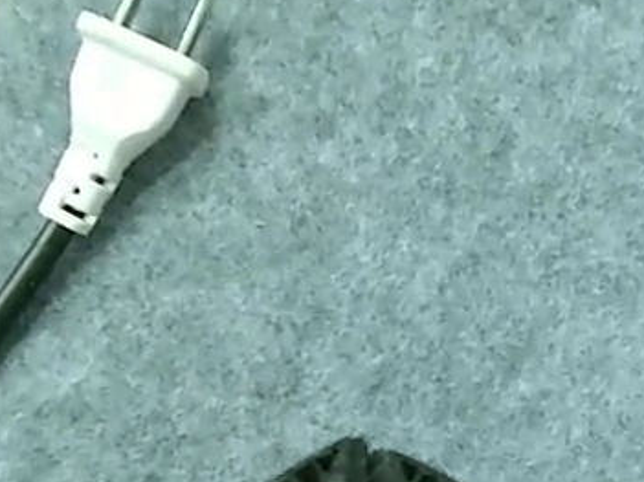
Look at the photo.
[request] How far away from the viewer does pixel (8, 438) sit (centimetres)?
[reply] It's about 16.5 cm away.
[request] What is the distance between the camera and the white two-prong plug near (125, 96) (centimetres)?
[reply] Roughly 16.5 cm from the viewpoint.
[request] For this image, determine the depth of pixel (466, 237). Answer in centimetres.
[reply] The depth is 17.5 cm.
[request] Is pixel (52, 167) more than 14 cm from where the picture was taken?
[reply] Yep
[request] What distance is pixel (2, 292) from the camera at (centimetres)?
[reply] Pixel (2, 292) sits about 16.5 cm away.
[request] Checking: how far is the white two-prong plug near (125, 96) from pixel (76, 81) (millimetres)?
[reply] They're about 9 mm apart.
